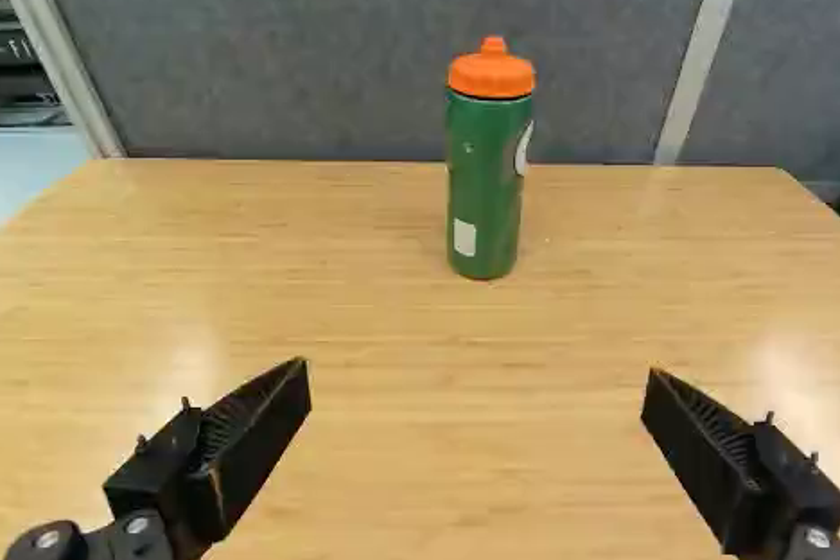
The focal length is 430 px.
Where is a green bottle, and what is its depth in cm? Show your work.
Position in the image: (481, 180)
Opposite edges: (490, 36), (490, 279)
Apparent size = 279 - 36 = 243 px
True size: about 21.3 cm
Distance = focal length * true size / apparent size = 430 * 21.3 / 243 = 37.7 cm
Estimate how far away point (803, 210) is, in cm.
56.5
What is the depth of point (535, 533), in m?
0.26
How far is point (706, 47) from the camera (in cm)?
57.1
